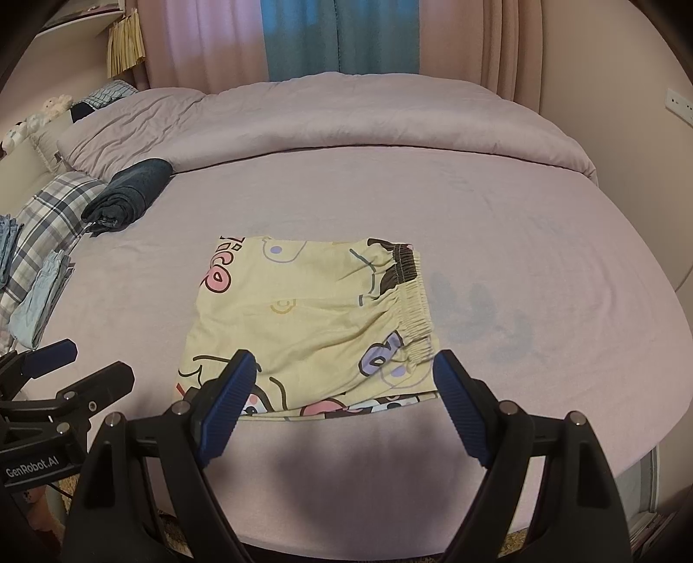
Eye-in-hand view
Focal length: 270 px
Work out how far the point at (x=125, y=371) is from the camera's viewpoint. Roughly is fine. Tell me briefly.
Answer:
That's 4 in.
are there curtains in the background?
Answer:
yes, there are
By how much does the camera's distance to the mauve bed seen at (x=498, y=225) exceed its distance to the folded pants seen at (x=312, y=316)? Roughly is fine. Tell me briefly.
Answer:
Depth difference is 4 in.
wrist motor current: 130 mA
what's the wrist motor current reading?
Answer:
130 mA
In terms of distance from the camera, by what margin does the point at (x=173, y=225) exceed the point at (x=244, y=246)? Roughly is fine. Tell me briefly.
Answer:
4 in farther.
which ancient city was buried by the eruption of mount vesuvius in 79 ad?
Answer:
the roman city of pompeii was buried by it.
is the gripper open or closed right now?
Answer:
the gripper is open.
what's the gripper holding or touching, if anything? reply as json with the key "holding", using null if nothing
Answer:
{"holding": null}
